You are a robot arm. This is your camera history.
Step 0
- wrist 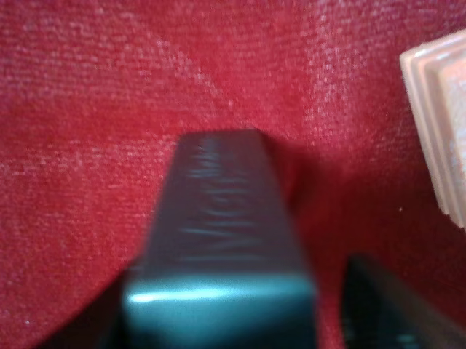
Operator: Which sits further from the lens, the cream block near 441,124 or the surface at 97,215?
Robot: the surface at 97,215
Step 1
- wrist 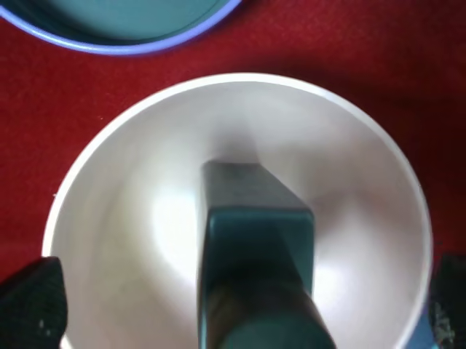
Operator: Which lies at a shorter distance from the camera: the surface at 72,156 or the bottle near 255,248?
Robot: the bottle near 255,248
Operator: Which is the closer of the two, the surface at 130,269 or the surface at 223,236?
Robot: the surface at 223,236
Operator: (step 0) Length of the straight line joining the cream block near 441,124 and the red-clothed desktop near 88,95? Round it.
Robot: 12 centimetres
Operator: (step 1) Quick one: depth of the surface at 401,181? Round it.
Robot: 18 centimetres
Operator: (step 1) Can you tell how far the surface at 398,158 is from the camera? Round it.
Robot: 17 centimetres
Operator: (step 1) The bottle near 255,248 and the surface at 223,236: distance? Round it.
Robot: 1 centimetre
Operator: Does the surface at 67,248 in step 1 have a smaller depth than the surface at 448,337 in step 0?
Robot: no
